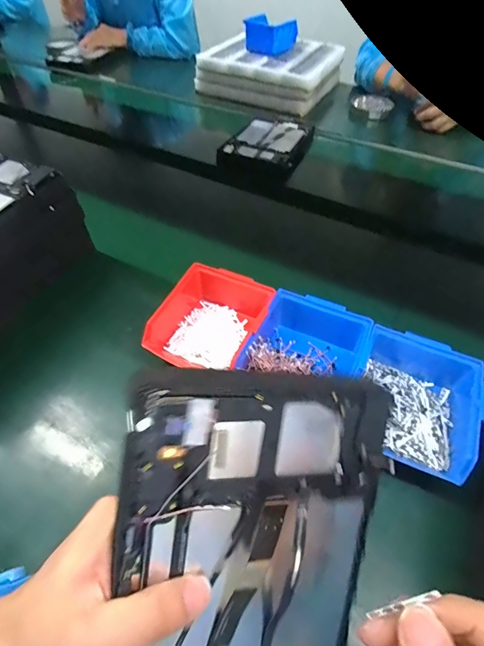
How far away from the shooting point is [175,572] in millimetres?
190

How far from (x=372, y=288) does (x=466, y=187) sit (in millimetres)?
378

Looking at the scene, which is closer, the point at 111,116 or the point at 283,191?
the point at 283,191

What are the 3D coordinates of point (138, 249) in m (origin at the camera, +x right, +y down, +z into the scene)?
(-0.208, -0.148, 0.744)

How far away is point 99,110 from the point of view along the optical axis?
1387 millimetres

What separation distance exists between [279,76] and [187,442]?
1.032m

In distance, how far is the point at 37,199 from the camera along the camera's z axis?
435 mm

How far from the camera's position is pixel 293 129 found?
2.885ft

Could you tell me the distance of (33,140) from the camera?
3.830 ft

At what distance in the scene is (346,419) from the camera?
212mm

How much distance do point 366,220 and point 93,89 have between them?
1044 millimetres

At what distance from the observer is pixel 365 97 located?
3.382 ft

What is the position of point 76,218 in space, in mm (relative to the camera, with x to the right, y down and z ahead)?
(-224, -142, 504)

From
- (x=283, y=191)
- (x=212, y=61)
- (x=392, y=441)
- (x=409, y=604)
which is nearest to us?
(x=409, y=604)

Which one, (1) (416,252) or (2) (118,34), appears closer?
(1) (416,252)

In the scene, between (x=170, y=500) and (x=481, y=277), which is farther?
(x=481, y=277)

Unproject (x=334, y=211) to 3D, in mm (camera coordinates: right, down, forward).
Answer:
(199, -240, 800)

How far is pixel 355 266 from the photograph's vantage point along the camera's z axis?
1138mm

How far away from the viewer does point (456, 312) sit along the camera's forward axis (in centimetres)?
109.4

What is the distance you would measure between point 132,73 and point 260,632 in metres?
1.550

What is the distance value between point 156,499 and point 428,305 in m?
1.114

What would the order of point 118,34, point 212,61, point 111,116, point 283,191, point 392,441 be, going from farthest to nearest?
point 111,116 > point 118,34 > point 212,61 > point 283,191 > point 392,441

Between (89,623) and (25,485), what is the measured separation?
25.7cm
